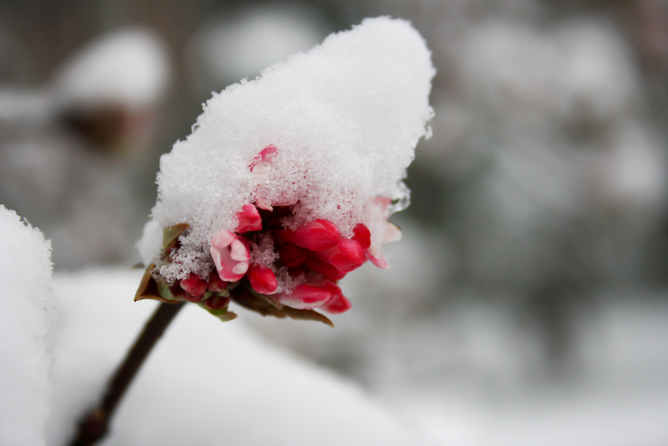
Along whichever side is longest, how long is the flower cluster seen at (288, 265) (cm)? Use a full sentence. -> In the real world, the longest dimension of the flower cluster seen at (288, 265) is about 3.8 cm.
Measure the straight-line distance from the flower cluster seen at (288, 265) to the green leaf seen at (274, 306). Answer in cm. Use a full sentence. -> The actual distance between the flower cluster seen at (288, 265) and the green leaf seen at (274, 306) is close to 0.8 cm.
Quick one: depth of the flower cluster seen at (288, 265) (cm)? Use a full sentence. -> The camera is separated from the flower cluster seen at (288, 265) by 8.2 cm.
How far away from the viewer does the green leaf seen at (274, 306) sit (cm)? Use a full sentence. -> The estimated depth of the green leaf seen at (274, 306) from the camera is 8.5 cm.
